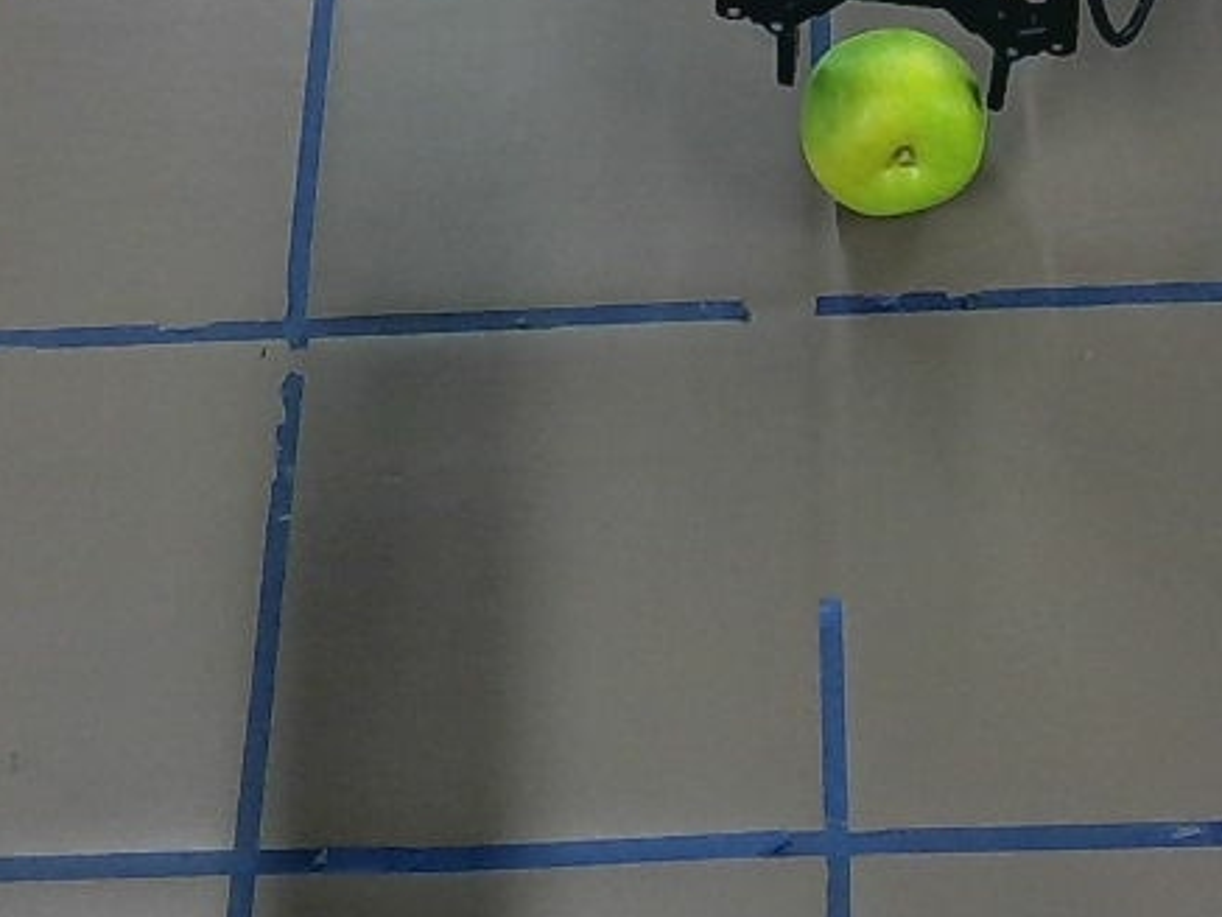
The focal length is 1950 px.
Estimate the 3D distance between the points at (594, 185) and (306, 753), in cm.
28.7
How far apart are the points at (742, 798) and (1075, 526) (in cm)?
18.1
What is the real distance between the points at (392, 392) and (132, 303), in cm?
13.4
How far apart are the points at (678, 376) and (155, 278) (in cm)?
25.1
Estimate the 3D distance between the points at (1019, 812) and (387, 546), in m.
0.291
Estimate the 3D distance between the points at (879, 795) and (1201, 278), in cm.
27.2
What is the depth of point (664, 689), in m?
0.811
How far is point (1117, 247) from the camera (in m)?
0.892
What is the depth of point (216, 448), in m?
0.871
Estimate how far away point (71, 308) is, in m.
0.904
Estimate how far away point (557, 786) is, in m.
0.798
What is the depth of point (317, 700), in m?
0.824
